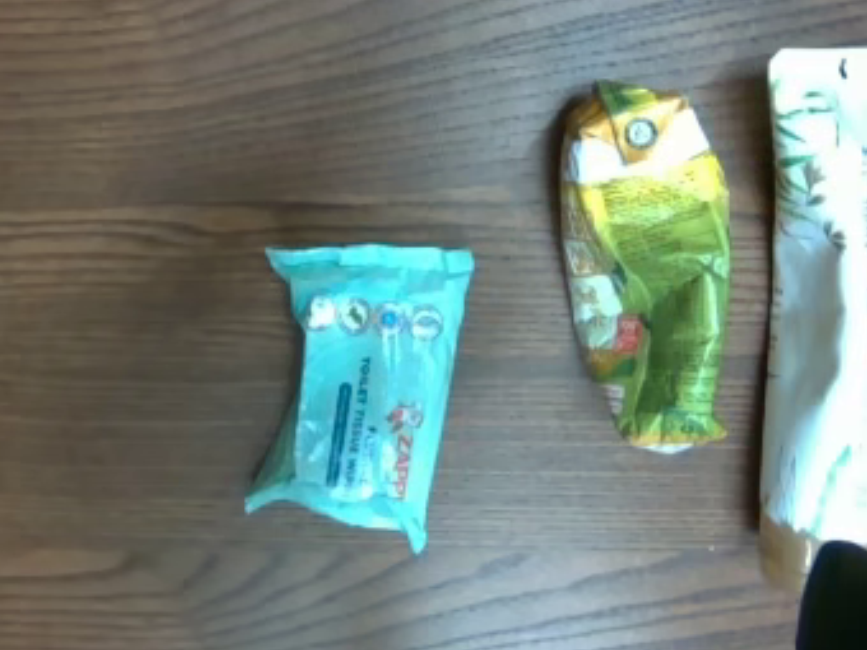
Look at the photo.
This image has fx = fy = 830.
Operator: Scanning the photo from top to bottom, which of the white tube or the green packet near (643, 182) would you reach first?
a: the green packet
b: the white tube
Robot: a
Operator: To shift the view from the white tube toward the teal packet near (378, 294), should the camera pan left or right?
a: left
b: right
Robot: a
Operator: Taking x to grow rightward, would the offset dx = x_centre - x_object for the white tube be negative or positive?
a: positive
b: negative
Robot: b
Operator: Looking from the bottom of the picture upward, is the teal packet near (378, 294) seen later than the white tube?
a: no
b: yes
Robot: b
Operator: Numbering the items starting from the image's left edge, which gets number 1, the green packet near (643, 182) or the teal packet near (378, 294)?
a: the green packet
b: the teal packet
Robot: b
